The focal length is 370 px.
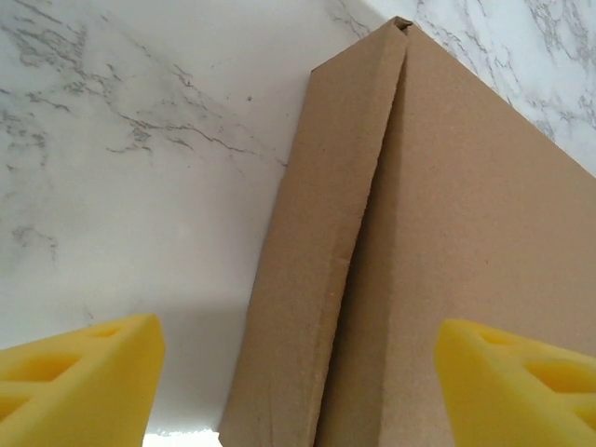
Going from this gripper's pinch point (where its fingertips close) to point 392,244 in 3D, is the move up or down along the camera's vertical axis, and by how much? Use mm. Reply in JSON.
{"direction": "up", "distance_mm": 23}

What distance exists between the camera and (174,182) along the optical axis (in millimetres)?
133

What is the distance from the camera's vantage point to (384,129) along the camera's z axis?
11.6 centimetres

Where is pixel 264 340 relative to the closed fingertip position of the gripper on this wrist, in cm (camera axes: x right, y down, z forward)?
(-1.3, 1.4, 3.9)

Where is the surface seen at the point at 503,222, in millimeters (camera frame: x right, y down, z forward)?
(85, 0, 148)

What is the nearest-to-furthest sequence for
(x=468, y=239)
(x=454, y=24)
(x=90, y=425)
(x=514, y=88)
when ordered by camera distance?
(x=90, y=425)
(x=468, y=239)
(x=454, y=24)
(x=514, y=88)

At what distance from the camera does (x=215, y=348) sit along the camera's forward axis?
0.14 m

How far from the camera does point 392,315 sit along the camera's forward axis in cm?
11.1

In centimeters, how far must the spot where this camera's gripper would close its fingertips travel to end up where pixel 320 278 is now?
2.3

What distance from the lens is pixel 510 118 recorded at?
158 mm

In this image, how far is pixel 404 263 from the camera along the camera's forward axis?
0.12m

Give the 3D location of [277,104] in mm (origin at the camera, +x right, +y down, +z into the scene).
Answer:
(-8, -50, 154)

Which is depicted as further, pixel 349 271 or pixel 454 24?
pixel 454 24

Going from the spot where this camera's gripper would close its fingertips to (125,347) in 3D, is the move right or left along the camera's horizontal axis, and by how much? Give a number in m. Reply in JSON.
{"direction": "left", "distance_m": 0.037}

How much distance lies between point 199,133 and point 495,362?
11.8 cm

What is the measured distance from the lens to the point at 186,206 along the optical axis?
13.6cm

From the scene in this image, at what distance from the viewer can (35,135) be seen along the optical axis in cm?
11.0

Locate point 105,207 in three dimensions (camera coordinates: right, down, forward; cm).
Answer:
(-6.4, -0.5, 12.1)

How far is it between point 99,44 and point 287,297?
0.10 metres

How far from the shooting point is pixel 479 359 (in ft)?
0.24

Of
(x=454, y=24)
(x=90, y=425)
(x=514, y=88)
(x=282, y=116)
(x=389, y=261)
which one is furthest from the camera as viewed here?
(x=514, y=88)

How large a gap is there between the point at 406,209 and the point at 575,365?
0.06 metres

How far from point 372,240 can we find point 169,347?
84 millimetres

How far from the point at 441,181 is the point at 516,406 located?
8.1 centimetres

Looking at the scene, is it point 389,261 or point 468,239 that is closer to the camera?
point 389,261

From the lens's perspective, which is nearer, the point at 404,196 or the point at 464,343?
the point at 464,343

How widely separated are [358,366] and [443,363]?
26 millimetres
